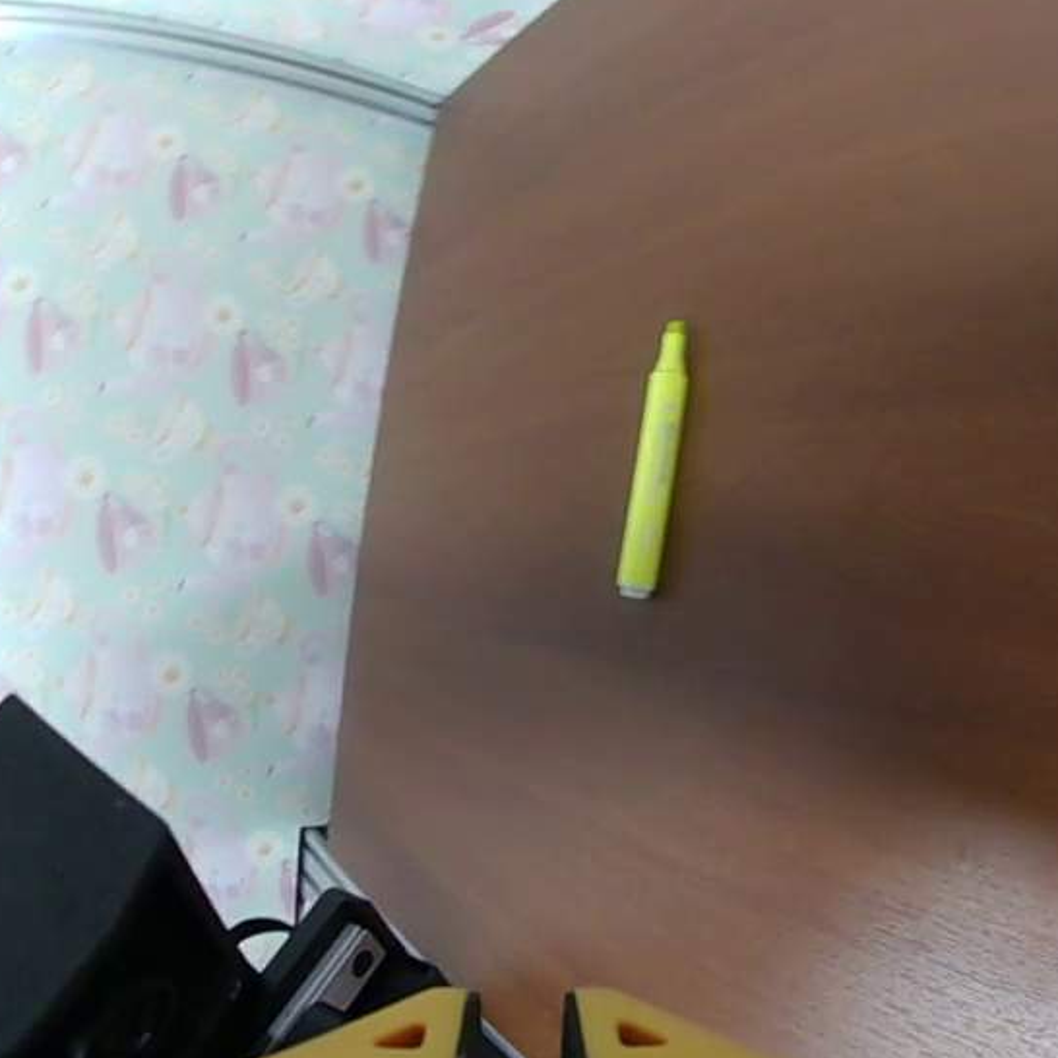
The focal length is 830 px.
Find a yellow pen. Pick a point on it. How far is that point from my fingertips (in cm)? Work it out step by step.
Where the fingertips would meet: pixel (562, 999), depth ≈ 9.0 cm
Yellow pen: pixel (655, 460), depth ≈ 34.7 cm
Ahead = object depth − fingertip depth = 34.7 − 9.0 = 25.7 cm
Right of the fingertips ≈ 4.6 cm
Down from the fingertips ≈ -10.6 cm
Distance = √(ahead² + right² + down²) = √(25.7² + 4.6² + (-10.6)²) = 28.2 cm
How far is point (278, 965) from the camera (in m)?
0.138
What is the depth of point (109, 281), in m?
0.589
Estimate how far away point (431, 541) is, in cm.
55.9
